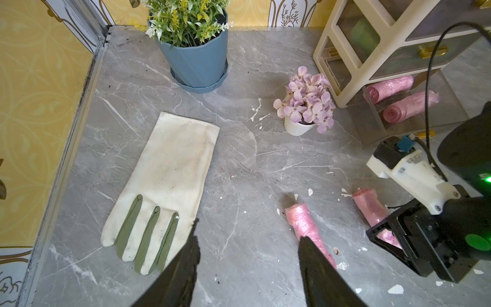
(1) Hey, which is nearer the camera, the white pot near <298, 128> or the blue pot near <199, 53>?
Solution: the blue pot
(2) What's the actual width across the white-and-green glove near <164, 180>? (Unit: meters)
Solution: 0.135 m
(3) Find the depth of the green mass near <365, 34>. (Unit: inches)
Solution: 11.9 in
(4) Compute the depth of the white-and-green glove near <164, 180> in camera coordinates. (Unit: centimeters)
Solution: 31.0 cm
